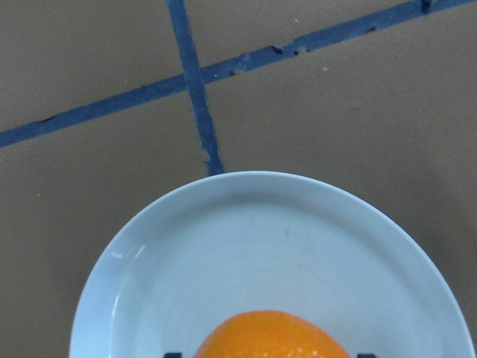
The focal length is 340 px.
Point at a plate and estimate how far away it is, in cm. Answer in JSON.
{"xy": [234, 242], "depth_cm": 18.1}
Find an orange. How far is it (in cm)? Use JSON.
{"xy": [258, 333], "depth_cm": 13.8}
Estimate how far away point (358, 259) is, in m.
0.167
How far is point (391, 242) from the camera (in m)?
0.155
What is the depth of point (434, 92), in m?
0.172
